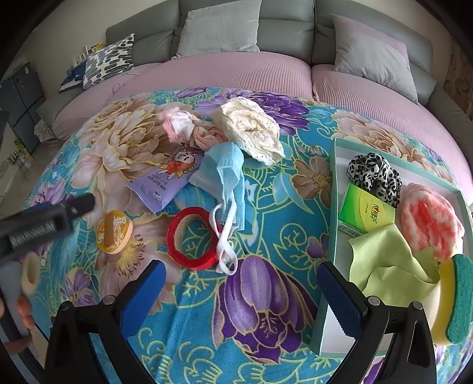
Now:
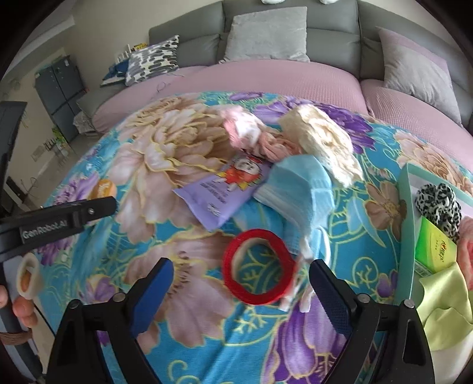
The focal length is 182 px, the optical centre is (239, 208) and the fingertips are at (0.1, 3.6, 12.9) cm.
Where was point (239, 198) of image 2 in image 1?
[177, 184]
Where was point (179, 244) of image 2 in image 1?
[135, 229]
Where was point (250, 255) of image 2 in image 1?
[190, 230]
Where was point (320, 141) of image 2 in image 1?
[240, 129]
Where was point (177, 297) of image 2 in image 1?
[136, 273]
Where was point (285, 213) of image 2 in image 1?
[211, 191]
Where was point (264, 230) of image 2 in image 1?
[196, 207]
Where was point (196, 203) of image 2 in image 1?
[144, 193]
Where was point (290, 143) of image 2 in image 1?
[220, 133]
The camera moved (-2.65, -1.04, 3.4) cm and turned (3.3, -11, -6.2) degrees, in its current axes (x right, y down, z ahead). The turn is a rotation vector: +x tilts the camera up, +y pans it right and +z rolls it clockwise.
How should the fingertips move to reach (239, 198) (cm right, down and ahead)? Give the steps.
Same point in image 1: (177, 184)
Lens distortion: too large to triangulate
Depth by eye ≈ 15.7 cm
Right of the camera = (x - centre x) · depth / focal length = (239 - 239) · 15.7 / 182 = 0.0 cm
Down from the camera = (y - centre y) · depth / focal length = (198 - 208) · 15.7 / 182 = -0.9 cm
Offset = (right, down, depth) - fingertips = (0.0, -0.9, 15.7) - (0.1, 3.6, 12.9) = (-0.1, -4.5, 2.8) cm
Would the fingertips close on that exact spot? no
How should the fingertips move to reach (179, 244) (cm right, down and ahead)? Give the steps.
Same point in image 1: (135, 229)
Lens distortion: large, but it has little effect on this depth
With the camera's turn undone = (135, 229) rotated by (-3.3, 11, 6.2) degrees = (175, 229)
Shift in y = 229 - 244 = -15 px
Pixels from centre = 229 - 208 = 21 px
Depth = (focal length · move down - pixels from centre · move ahead) / shift = (182 · (-1.04) - 21 · 3.4) / (-15) = (-189.28 - 71.4) / (-15) = -260.68 / (-15) = 17.4 cm
Right of the camera ≈ -6.0 cm
Down from the camera ≈ 3.5 cm
Offset = (right, down, depth) - fingertips = (-6.0, 3.5, 17.4) - (0.1, 3.6, 12.9) = (-6.1, -0.1, 4.5) cm
Would the fingertips close on that exact spot? no
